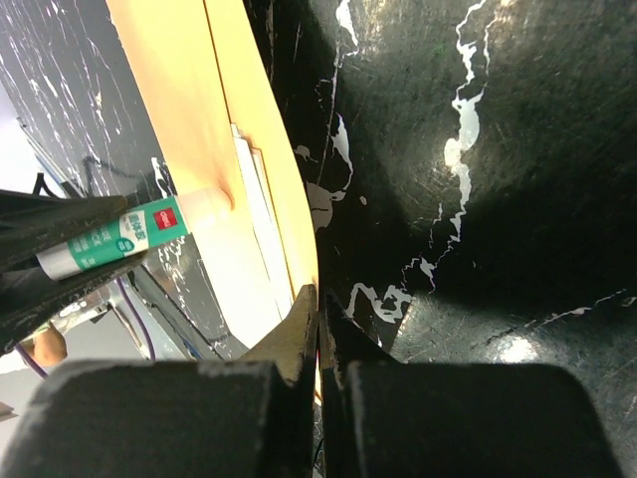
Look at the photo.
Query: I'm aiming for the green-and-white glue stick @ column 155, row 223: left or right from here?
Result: Left!
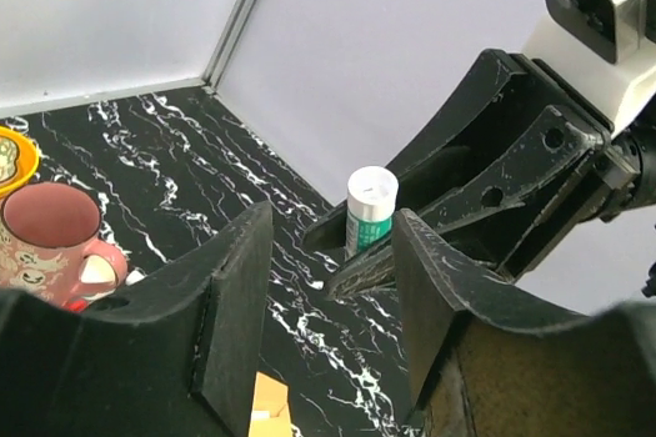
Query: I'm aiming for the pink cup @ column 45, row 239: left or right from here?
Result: Left!
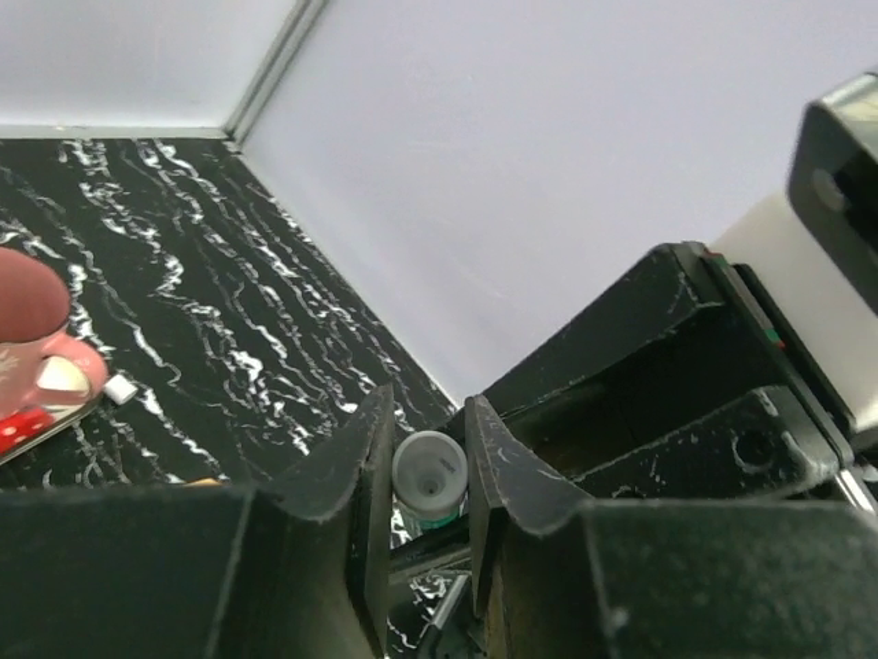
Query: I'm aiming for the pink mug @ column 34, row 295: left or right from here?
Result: Left!
